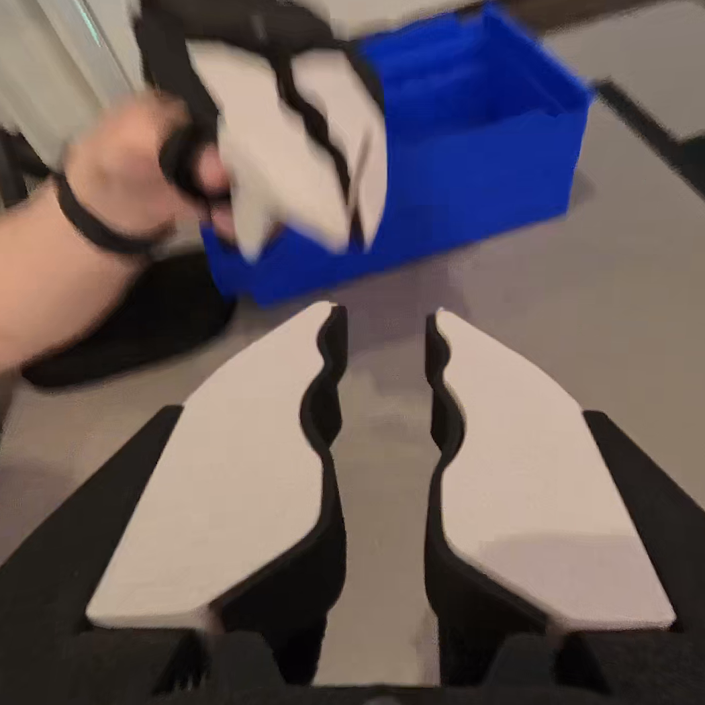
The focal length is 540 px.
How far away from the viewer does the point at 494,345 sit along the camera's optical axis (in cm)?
10.9

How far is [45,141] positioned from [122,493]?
288.8 cm

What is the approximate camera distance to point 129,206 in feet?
0.952

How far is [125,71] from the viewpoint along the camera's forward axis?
262.5 cm

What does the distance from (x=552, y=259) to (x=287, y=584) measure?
390 millimetres

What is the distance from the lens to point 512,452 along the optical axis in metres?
0.083

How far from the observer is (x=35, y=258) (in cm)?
37.8

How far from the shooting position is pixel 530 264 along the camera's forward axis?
410mm

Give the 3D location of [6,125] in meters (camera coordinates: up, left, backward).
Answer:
(1.070, 1.616, -2.707)

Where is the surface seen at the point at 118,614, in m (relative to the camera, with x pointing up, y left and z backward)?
(-0.030, 0.026, -0.063)

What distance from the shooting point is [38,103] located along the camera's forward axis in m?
2.475

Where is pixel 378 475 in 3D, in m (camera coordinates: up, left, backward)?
(-0.076, -0.019, -0.330)

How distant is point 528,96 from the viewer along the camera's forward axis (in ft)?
1.479

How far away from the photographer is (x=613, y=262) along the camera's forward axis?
389mm
